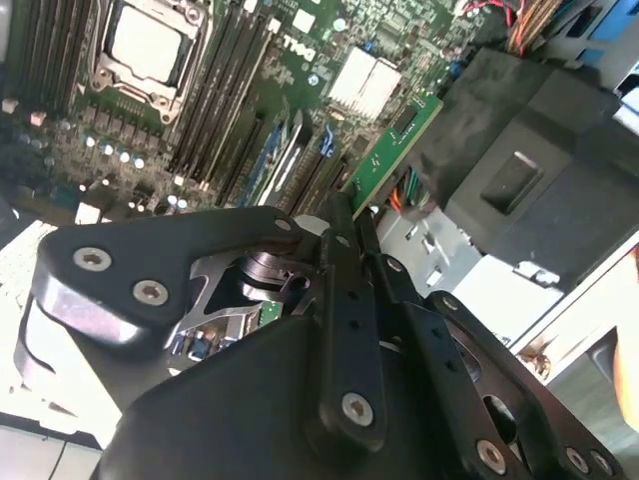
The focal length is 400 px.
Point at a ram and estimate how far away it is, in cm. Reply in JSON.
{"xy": [391, 152], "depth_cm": 15.4}
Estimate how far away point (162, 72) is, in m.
0.30
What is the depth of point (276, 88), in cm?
31.6
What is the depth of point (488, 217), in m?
0.23
